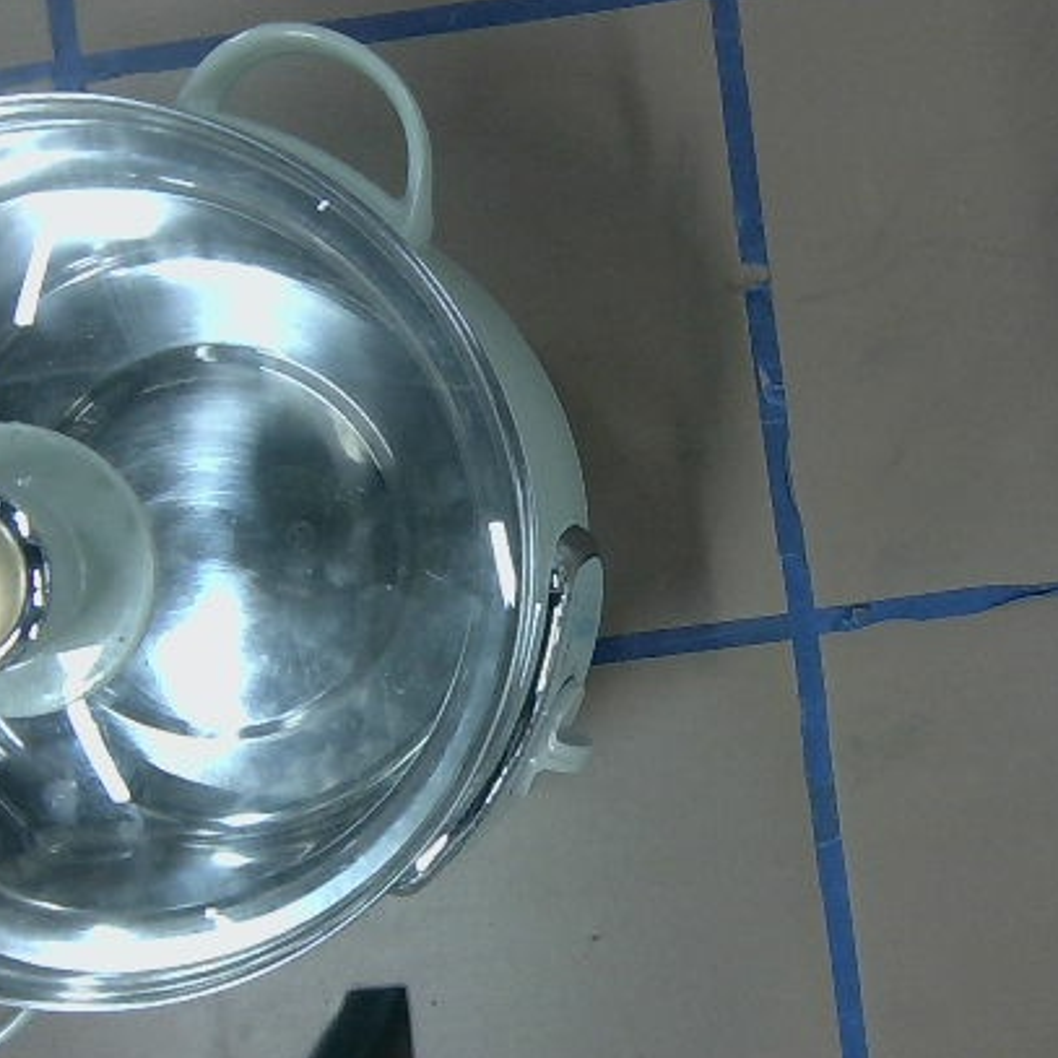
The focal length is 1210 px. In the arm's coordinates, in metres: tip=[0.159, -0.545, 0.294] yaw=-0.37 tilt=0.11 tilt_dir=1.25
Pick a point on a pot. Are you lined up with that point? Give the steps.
Pot: at (227, 570)
Spot straight below the gripper: (721, 723)
Gap right in the picture ≈ -0.144 m
Gap up in the picture ≈ 0.061 m
Picture right, in the arm's axes = (cos(yaw), sin(yaw)) = (cos(-0.37), sin(-0.37)) = (0.932, -0.362)
Picture up, in the arm's axes = (-sin(yaw), cos(yaw)) = (0.362, 0.932)
Move = gap right · picture right + gap up · picture up = -0.144 · (0.932, -0.362) + 0.061 · (0.362, 0.932) = (-0.112, 0.109) m
Target = tip + move = (0.159, -0.545) + (-0.112, 0.109) = (0.047, -0.436) m
Distance to move = √((-0.112)² + 0.109²) = 0.156 m
Lined up (within 0.02 m)? 0.156 ≥ 0.02, so no
